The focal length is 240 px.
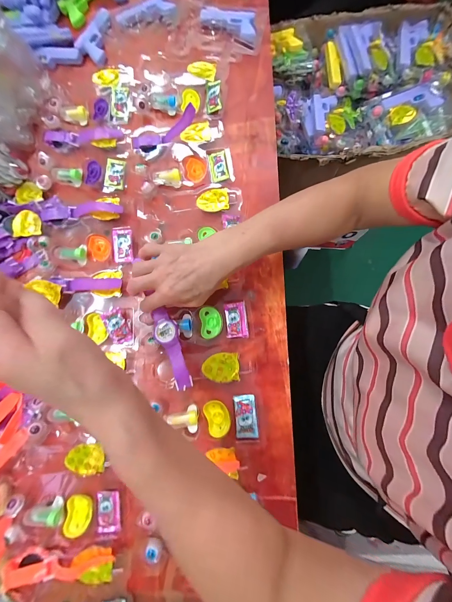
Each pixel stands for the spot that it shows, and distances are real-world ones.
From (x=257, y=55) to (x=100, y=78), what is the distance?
298 millimetres

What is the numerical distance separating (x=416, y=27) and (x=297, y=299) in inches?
27.98

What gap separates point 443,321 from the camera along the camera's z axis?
0.207 meters

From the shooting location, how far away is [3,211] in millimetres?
405

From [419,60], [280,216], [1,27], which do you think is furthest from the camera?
[419,60]

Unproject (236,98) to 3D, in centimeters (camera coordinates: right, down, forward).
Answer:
(1.9, -37.3, 44.3)

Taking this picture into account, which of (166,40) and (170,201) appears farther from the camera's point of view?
(166,40)

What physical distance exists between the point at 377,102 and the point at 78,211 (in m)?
0.679

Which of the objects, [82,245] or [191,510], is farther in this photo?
[82,245]

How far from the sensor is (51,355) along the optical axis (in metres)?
0.154

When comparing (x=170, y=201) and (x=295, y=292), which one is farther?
(x=295, y=292)

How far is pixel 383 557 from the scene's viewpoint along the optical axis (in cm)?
47.0

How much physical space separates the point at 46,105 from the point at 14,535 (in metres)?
0.692

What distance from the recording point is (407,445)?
7.12 inches

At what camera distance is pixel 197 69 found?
44.0cm

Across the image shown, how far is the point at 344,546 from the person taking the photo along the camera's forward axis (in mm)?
496

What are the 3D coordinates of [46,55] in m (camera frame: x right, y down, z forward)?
(-0.355, -0.488, 0.480)

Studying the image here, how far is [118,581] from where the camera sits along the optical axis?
1.014ft

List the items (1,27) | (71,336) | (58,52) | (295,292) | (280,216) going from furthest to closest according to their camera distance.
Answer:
1. (295,292)
2. (58,52)
3. (1,27)
4. (280,216)
5. (71,336)

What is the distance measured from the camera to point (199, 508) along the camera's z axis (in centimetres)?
18.4

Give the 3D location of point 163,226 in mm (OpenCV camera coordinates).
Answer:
(-106, -127, 411)

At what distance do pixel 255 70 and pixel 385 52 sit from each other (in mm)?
342

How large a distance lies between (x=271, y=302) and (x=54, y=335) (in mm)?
286
